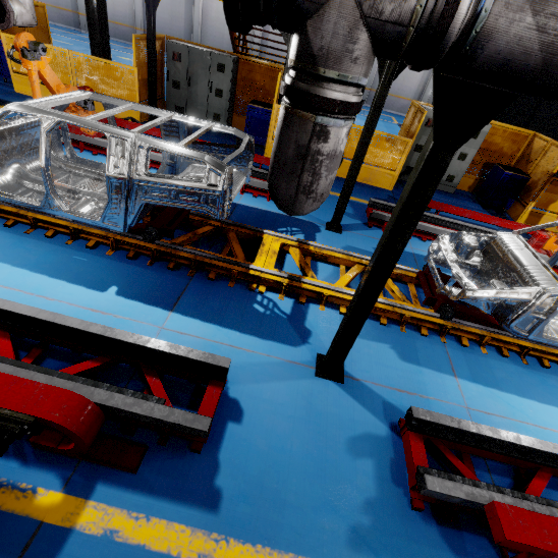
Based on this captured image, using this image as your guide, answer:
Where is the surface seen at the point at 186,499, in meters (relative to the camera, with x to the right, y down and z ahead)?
(-0.78, 1.88, 2.74)

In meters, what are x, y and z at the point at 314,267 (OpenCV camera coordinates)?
(0.63, -0.21, 5.91)

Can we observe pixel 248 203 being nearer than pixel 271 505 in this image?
No

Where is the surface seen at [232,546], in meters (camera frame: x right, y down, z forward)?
(-0.37, 2.13, 2.57)

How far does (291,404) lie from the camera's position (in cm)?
366

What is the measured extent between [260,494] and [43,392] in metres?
2.02

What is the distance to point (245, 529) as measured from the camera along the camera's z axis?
267cm

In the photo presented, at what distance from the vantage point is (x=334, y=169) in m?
2.22

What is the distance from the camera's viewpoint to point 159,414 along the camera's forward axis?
287 cm

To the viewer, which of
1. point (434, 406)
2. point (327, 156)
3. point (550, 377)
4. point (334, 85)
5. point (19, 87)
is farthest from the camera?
point (19, 87)

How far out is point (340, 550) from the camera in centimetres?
270

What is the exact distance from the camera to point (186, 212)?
568 cm

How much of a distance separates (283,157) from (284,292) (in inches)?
123

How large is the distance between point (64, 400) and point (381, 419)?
3.19 m

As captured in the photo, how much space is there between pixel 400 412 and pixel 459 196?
9688 mm

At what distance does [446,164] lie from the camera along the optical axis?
2.48m

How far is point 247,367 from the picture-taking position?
393 cm

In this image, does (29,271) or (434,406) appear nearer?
(434,406)

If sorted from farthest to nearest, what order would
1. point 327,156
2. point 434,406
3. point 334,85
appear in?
1. point 434,406
2. point 327,156
3. point 334,85

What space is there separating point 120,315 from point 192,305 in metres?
0.92

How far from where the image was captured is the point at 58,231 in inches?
204

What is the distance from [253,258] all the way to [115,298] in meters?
2.32

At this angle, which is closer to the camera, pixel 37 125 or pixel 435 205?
pixel 37 125
